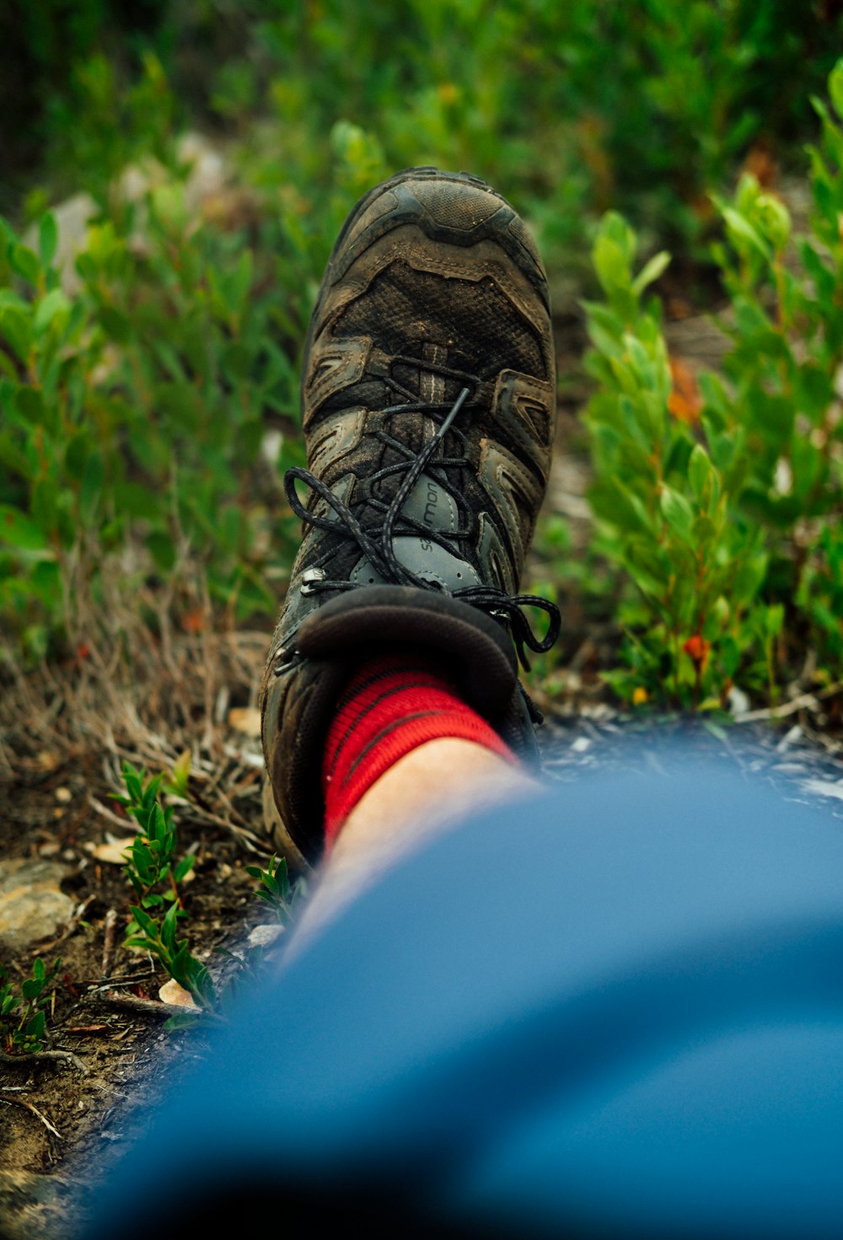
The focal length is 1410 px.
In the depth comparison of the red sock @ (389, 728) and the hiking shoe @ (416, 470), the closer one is the red sock.
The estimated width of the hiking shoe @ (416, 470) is 10.7 cm.
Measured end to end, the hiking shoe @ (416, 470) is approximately 31.6 cm.
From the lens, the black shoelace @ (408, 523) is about 58.5 cm away.
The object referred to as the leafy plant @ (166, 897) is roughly 10.2 cm long.
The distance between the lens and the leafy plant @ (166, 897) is 55.0 cm.
